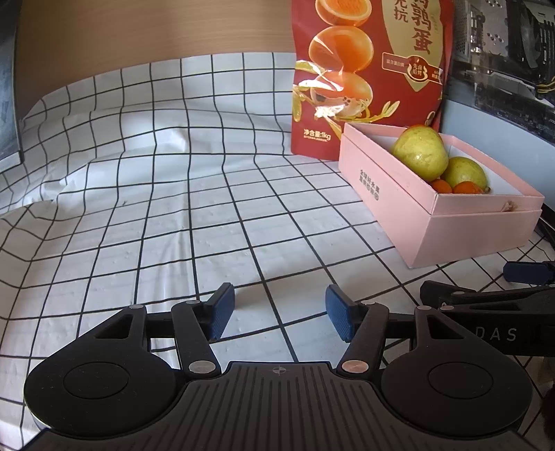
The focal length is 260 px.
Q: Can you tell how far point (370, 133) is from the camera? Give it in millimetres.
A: 310
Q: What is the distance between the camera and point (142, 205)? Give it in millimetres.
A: 263
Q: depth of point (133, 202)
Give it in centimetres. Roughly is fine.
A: 27
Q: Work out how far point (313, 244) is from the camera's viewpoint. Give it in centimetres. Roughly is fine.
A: 21
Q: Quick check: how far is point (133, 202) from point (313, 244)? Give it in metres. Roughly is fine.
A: 0.21
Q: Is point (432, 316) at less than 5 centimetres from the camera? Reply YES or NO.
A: NO.
